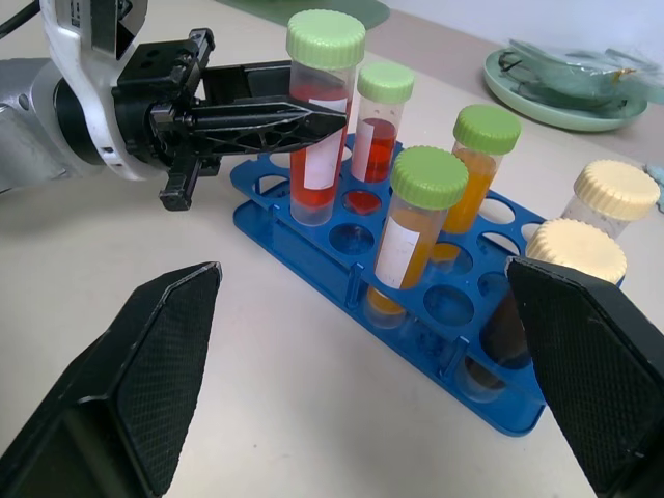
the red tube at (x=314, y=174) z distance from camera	23 centimetres.
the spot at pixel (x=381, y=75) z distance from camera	25 centimetres.
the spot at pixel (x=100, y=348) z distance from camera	6 centimetres.
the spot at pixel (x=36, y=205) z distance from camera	30 centimetres.
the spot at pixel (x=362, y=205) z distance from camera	28 centimetres.
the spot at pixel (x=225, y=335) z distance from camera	25 centimetres.
